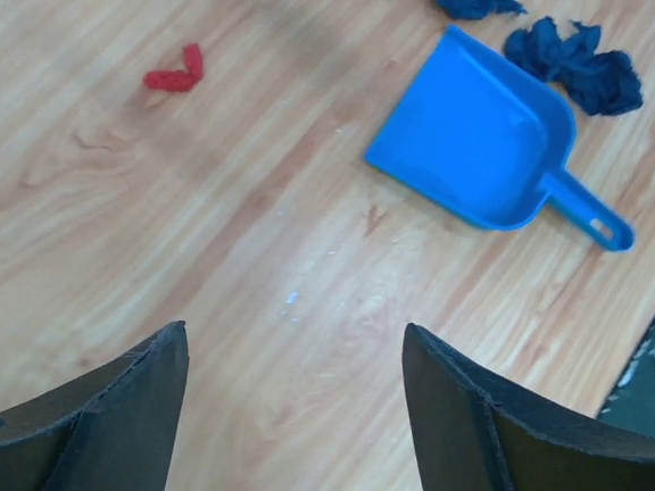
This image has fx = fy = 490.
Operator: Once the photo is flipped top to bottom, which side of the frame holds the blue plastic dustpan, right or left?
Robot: Right.
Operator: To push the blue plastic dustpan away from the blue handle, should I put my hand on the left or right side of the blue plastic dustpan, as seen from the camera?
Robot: Right.
